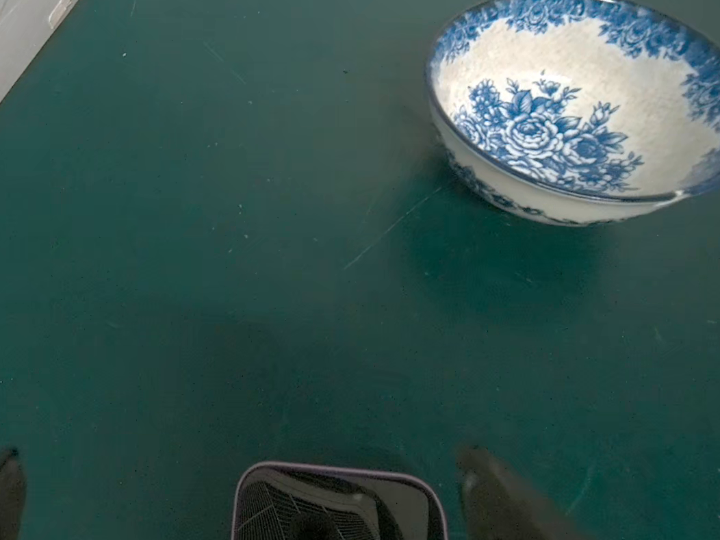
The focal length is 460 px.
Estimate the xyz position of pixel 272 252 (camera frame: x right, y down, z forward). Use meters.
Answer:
(-0.045, -0.008, 0.227)

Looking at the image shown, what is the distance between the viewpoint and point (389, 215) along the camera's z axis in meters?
0.24

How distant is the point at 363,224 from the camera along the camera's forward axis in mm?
240

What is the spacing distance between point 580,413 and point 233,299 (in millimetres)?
145

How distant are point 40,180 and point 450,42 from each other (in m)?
0.23

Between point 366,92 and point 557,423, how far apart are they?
18.6 centimetres

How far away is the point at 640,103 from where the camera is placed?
249 mm

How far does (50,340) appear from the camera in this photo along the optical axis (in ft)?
0.63

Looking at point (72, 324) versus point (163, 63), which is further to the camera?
point (163, 63)

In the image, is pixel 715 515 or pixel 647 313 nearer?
pixel 715 515

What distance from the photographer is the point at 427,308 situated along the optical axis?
22.3 centimetres

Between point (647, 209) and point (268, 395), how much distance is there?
0.16 m

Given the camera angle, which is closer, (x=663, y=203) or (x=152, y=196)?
(x=663, y=203)

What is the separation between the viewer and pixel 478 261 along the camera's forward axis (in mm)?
237

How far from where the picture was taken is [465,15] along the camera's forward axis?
232 millimetres

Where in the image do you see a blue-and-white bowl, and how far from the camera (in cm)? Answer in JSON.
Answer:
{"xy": [586, 105], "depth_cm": 26.2}

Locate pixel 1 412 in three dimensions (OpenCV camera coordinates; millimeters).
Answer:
(-156, 60, 176)

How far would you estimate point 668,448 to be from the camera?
209 mm
